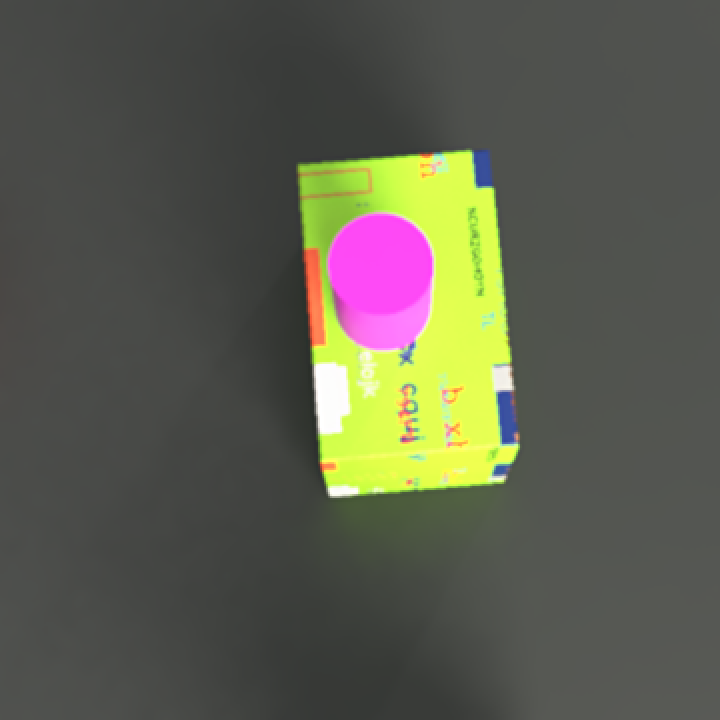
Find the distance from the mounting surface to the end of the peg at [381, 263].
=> about 0.04 m
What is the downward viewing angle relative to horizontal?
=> about 78°
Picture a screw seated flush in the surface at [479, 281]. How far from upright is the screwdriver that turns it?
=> about 0°
